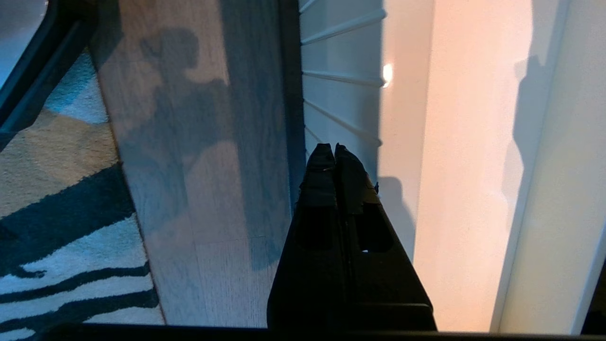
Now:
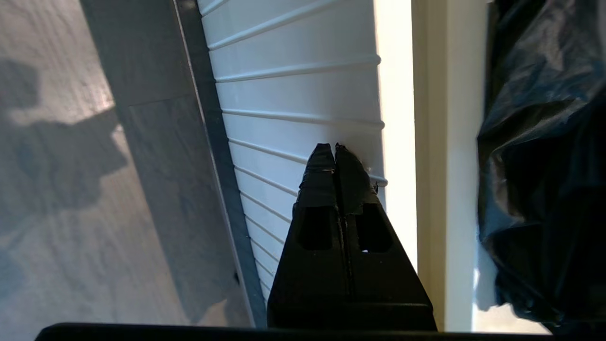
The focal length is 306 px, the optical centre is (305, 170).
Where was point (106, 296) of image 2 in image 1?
[281, 209]
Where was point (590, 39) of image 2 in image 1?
out of view
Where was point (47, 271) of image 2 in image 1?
[252, 176]
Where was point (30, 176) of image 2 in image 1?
[261, 102]
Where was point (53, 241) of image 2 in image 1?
[261, 155]
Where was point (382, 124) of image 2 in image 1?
moved
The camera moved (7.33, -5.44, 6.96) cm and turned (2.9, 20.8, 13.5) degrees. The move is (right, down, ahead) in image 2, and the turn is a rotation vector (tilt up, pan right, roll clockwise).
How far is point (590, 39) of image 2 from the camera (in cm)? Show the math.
In image 1: out of view, so can't triangulate
Estimated depth ≈ 10.3 cm
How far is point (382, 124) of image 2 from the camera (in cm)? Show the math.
In image 1: it moved, so can't triangulate
Estimated depth ≈ 11.2 cm
